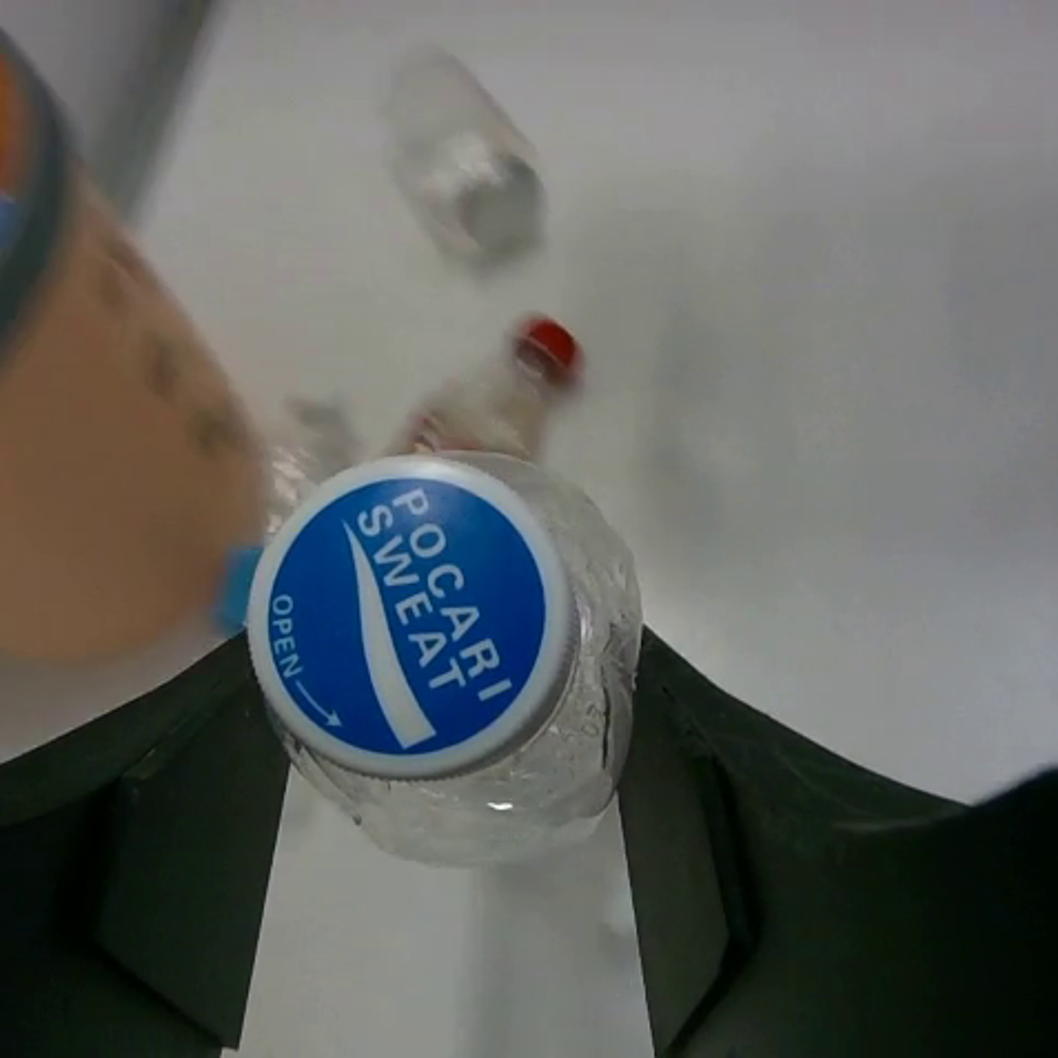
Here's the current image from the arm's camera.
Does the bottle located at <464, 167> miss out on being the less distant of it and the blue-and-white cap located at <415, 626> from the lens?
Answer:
yes
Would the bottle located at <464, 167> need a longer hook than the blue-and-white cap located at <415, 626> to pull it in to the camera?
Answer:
yes
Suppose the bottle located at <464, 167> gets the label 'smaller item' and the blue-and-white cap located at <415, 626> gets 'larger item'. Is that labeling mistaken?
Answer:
yes
